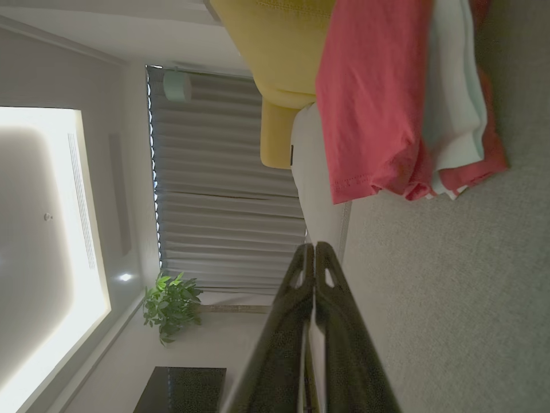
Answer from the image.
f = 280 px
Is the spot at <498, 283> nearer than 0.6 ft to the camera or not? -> Yes
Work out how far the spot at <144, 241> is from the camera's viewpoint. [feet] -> 13.5
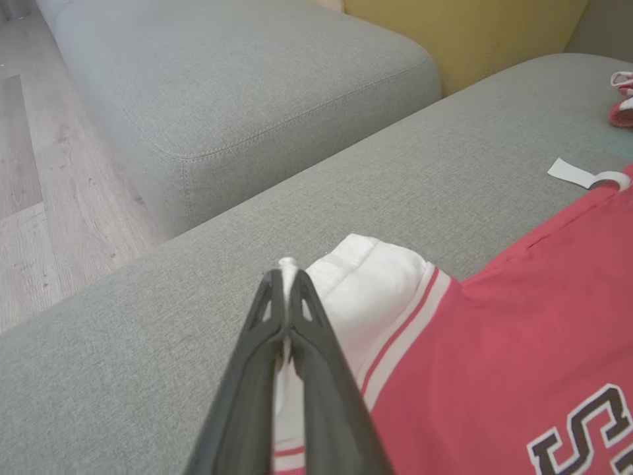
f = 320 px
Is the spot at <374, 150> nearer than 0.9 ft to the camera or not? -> No
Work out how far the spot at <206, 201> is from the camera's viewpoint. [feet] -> 1.5
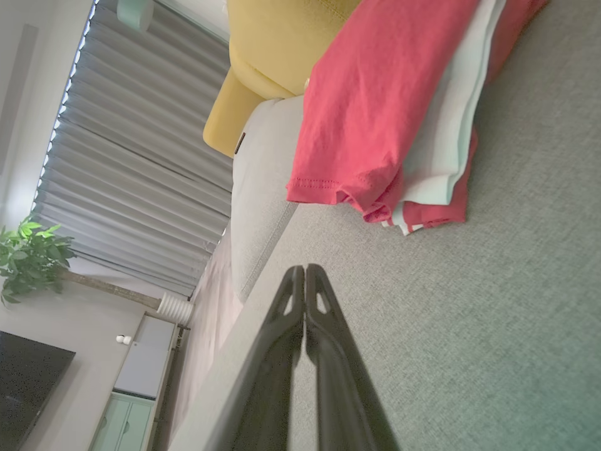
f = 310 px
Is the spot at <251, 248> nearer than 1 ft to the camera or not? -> No
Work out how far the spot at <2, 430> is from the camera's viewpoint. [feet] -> 5.9
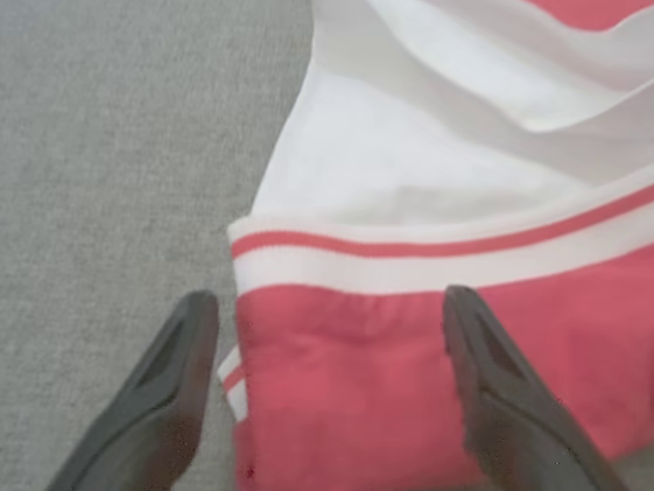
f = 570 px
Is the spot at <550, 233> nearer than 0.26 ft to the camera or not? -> No
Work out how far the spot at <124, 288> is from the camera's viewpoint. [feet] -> 0.5
